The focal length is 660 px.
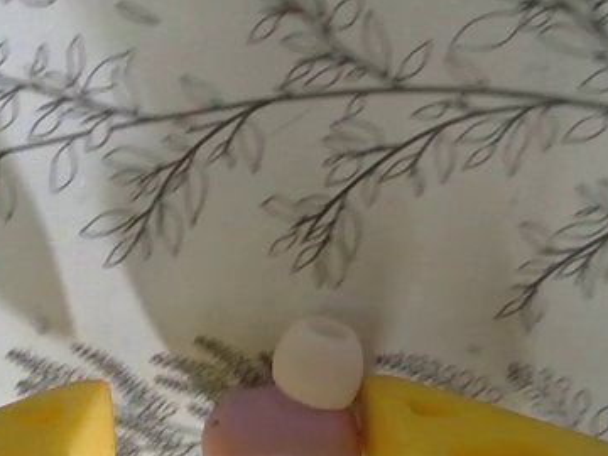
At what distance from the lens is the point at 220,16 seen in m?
0.083

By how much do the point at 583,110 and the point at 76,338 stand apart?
0.077 metres

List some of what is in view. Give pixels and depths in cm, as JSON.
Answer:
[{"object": "lilac earbud", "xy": [276, 448], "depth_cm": 9.2}]

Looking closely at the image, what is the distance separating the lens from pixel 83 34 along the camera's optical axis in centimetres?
8.4

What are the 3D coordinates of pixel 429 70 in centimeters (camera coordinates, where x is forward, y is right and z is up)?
(8.5, 1.6, 2.0)

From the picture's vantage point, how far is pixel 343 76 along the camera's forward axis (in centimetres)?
8.5

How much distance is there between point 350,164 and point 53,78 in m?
0.042

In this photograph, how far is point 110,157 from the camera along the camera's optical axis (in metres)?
0.089

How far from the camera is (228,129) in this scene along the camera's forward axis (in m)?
0.087

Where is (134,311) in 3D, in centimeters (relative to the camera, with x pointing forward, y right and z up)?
(9.5, -2.5, -1.2)

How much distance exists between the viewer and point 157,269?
0.093 metres

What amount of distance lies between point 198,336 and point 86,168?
0.096ft

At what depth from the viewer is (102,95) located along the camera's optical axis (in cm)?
8.6

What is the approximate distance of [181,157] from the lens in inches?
3.49
